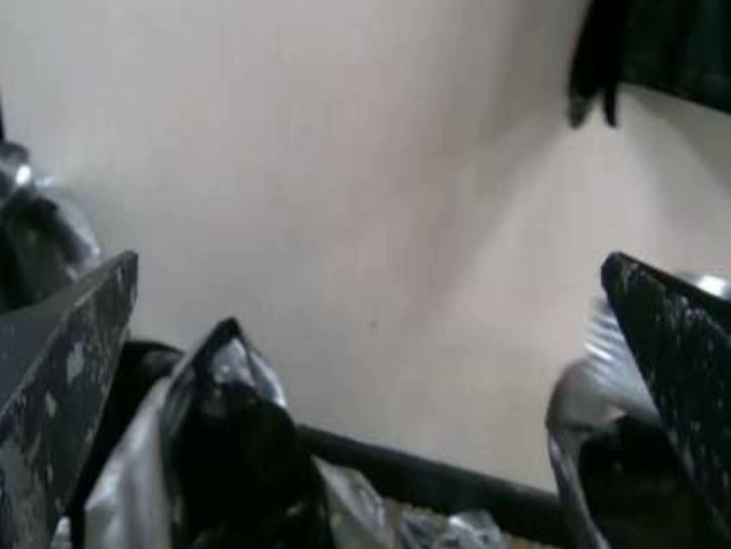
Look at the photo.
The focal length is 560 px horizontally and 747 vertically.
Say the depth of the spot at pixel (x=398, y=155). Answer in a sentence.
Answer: In camera coordinates, the spot at pixel (x=398, y=155) has a depth of 462 millimeters.
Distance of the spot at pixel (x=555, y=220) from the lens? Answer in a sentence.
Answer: The depth of the spot at pixel (x=555, y=220) is 471 millimeters.
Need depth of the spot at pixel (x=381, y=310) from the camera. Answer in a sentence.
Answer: As far as I can tell, the spot at pixel (x=381, y=310) is 524 millimeters from the camera.
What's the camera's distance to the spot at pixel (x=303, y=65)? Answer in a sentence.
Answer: The distance between the lens and the spot at pixel (x=303, y=65) is 439 millimeters.
